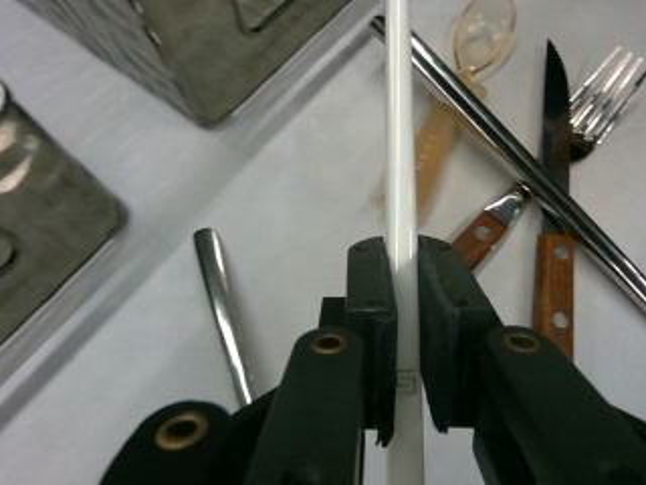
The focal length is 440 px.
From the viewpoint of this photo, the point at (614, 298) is 6.6 in away.
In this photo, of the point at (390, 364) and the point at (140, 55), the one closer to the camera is the point at (390, 364).
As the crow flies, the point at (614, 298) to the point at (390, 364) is 5.6 in.
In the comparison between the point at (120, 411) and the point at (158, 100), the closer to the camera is the point at (120, 411).
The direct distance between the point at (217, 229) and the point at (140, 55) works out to 3.1 in.
